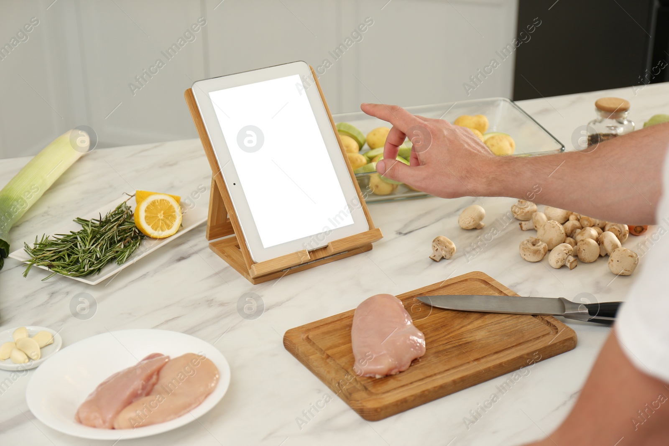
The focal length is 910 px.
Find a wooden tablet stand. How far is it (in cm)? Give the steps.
Pixel: (236, 238)
Edge pixels: (184, 94), (338, 258)
Apparent span = √((338 − 184)² + (258 − 94)²) = 225 px
Actual span ≈ 28.9 cm
Distance = focal length × actual span / apparent span = 910 × 28.9 / 225 = 116.9 cm
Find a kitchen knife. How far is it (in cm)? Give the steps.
Pixel: (526, 306)
Edge pixels: (417, 298), (616, 312)
Apparent span = √((616 − 417)² + (312 − 298)²) = 199 px
Actual span ≈ 22.8 cm
Distance = focal length × actual span / apparent span = 910 × 22.8 / 199 = 104.3 cm
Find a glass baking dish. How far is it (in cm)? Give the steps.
Pixel: (449, 111)
Edge pixels: (361, 150), (543, 128)
Apparent span = √((543 − 361)² + (150 − 128)²) = 183 px
Actual span ≈ 28.9 cm
Distance = focal length × actual span / apparent span = 910 × 28.9 / 183 = 143.7 cm
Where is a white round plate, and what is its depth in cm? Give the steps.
Pixel: (105, 362)
Edge pixels: (25, 396), (224, 358)
Apparent span = √((224 − 25)² + (396 − 358)²) = 203 px
Actual span ≈ 21.3 cm
Distance = focal length × actual span / apparent span = 910 × 21.3 / 203 = 95.5 cm
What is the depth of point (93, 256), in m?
1.139
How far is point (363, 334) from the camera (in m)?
0.984
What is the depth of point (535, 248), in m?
1.161
